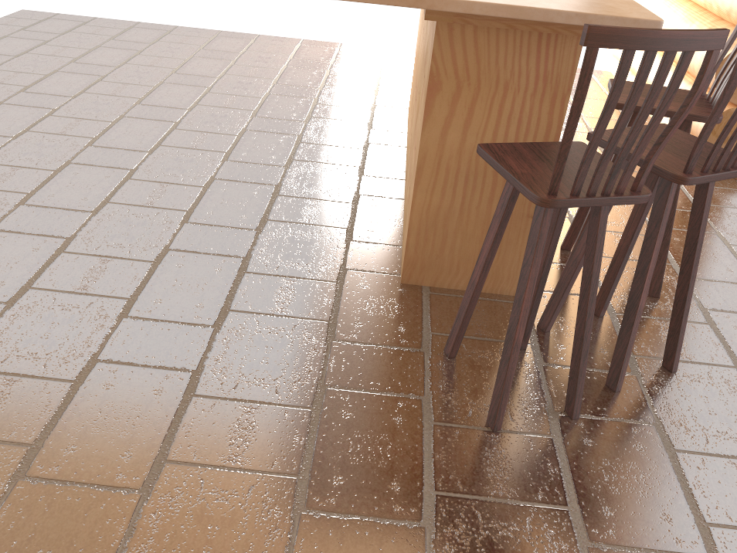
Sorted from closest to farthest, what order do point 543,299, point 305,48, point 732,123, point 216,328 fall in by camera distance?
point 732,123 → point 216,328 → point 543,299 → point 305,48

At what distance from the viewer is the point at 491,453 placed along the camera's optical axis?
2222 millimetres

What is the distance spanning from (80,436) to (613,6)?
220cm

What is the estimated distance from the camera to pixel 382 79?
586 centimetres

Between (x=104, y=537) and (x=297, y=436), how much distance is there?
0.64m

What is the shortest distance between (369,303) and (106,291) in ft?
3.56

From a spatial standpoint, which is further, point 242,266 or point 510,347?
point 242,266

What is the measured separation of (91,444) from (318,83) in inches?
160

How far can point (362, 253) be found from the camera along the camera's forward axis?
3262 mm

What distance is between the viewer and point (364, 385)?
96.6 inches

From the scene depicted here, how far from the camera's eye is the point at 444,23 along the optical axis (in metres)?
2.48

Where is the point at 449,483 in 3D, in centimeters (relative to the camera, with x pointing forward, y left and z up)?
(210, -25, -64)

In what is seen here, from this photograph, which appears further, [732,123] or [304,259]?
[304,259]

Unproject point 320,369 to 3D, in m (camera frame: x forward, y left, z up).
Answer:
(2.50, 0.17, -0.34)

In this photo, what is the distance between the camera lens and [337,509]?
1.98m

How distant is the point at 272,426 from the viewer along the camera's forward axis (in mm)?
2234

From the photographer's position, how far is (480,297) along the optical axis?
3022 millimetres

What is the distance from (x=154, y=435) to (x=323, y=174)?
2199 millimetres

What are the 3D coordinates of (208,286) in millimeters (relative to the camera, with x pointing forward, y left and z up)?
(2904, 678, -41)

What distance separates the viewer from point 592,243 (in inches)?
83.7

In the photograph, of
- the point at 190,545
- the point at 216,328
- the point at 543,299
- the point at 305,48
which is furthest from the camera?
the point at 305,48

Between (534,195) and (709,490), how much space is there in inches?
44.4

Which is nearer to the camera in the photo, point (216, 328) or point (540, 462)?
point (540, 462)
